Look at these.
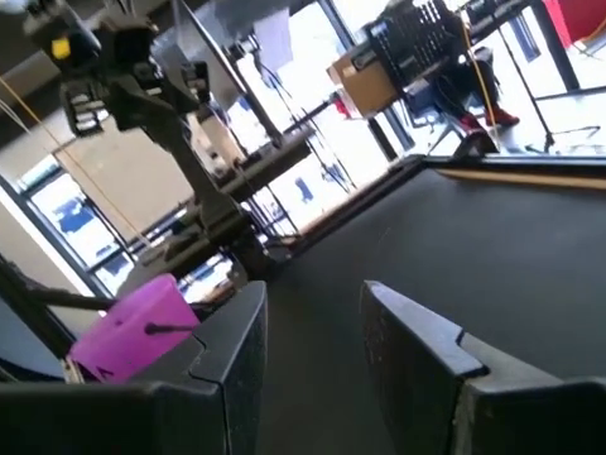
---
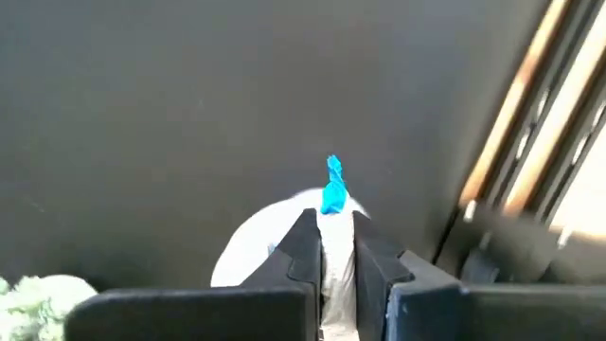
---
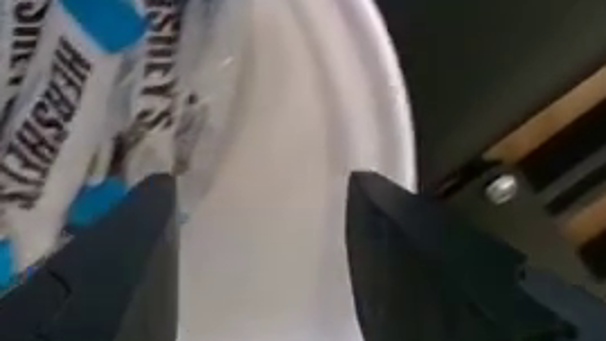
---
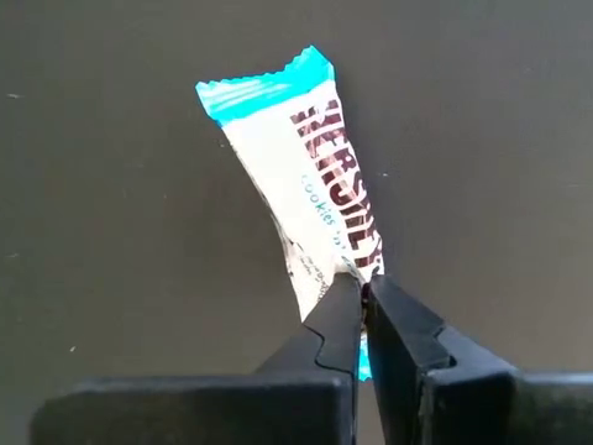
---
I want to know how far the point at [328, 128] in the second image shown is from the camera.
It's roughly 1.0 ft from the lens.
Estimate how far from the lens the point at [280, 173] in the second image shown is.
1.1 ft, roughly.
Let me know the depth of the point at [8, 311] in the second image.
I'd say 0.9 ft.
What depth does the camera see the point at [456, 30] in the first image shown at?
It's roughly 7.6 ft from the lens.
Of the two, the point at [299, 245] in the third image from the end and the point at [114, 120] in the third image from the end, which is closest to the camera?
That would be the point at [299, 245] in the third image from the end.
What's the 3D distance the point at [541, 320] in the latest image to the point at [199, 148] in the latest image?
approx 0.4 ft
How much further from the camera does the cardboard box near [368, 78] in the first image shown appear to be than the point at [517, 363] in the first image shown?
7.5 ft more distance.
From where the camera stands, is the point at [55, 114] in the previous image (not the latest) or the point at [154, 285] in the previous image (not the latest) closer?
The point at [154, 285] in the previous image (not the latest).
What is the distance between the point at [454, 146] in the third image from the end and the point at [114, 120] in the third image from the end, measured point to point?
About 1.1 ft, straight-line.
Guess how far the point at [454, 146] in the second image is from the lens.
Roughly 1.0 ft.
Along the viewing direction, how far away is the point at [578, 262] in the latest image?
Somewhere near 0.4 ft.
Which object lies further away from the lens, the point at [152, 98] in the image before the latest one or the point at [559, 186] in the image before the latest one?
The point at [559, 186] in the image before the latest one is farther.
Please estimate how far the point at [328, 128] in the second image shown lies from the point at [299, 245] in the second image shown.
The distance is about 0.8 ft.
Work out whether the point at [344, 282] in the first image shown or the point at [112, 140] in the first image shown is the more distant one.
I'd go with the point at [112, 140] in the first image shown.
